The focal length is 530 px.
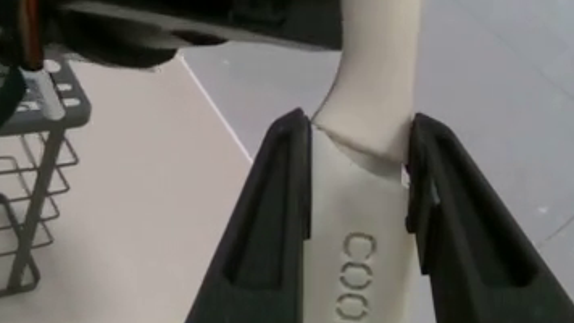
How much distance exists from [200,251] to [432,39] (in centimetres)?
36.5

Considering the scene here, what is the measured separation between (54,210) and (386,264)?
19.61 inches

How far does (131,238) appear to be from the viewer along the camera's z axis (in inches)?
22.36

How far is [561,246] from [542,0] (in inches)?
9.83

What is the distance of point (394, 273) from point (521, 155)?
0.478 metres

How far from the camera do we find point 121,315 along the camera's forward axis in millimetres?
501

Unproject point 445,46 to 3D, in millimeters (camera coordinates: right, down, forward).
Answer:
(187, -136, 610)

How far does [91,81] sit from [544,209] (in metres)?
0.580

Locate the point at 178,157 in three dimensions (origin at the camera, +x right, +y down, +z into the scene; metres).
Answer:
(-0.140, -0.005, 0.693)

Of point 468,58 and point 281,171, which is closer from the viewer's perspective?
point 281,171

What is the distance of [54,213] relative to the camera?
0.544 meters

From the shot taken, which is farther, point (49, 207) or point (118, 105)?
point (118, 105)

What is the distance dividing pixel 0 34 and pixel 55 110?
0.632 feet

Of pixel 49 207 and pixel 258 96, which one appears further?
pixel 258 96

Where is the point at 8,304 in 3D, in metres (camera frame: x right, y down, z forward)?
(-0.232, 0.119, 0.461)

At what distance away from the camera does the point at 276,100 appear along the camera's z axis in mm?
837

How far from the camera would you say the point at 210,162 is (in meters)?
0.716

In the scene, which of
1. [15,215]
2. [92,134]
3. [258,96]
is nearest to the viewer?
[15,215]

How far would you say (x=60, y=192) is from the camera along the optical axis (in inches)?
22.25

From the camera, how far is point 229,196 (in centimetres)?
68.5

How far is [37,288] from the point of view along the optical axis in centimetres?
48.3

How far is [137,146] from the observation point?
2.205ft

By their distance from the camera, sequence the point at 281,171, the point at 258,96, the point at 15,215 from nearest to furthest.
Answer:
the point at 281,171
the point at 15,215
the point at 258,96
